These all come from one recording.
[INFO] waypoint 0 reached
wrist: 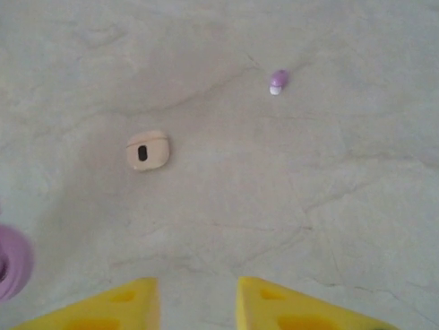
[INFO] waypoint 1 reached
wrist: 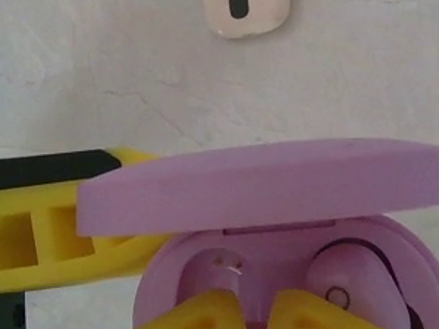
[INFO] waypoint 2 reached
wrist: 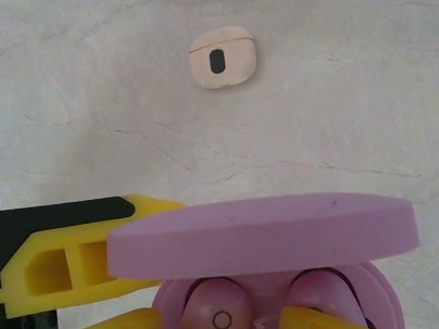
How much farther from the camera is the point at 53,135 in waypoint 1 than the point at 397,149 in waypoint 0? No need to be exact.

76 millimeters.

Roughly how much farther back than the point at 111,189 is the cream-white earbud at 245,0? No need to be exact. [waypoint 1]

242 millimeters.

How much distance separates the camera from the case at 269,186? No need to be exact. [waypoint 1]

74 millimeters.

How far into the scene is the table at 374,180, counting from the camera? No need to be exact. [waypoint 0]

340 millimeters.

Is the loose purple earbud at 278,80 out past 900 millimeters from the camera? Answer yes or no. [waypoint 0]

No.

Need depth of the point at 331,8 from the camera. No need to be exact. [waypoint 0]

387 millimeters.

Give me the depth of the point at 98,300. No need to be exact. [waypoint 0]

75 millimeters.

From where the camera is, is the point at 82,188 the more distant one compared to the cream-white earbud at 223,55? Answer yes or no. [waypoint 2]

Yes.

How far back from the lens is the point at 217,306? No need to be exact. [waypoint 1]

87 millimeters.

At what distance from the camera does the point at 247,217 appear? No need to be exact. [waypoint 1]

74 millimeters.

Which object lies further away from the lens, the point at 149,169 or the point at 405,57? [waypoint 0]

The point at 149,169.

